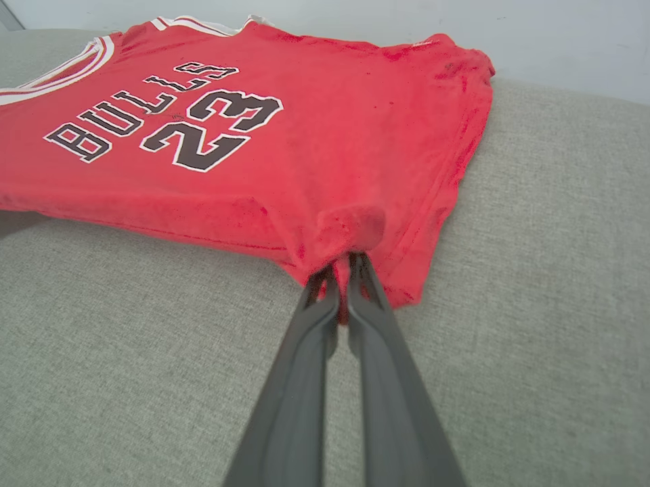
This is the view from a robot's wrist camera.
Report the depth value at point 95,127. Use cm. 27.1
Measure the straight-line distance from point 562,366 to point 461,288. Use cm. 5.6
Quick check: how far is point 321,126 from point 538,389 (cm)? 20.2
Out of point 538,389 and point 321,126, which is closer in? point 538,389
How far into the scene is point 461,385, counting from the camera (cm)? 14.7
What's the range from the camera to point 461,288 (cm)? 17.0
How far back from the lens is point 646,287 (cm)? 16.1
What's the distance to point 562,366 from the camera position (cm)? 14.6
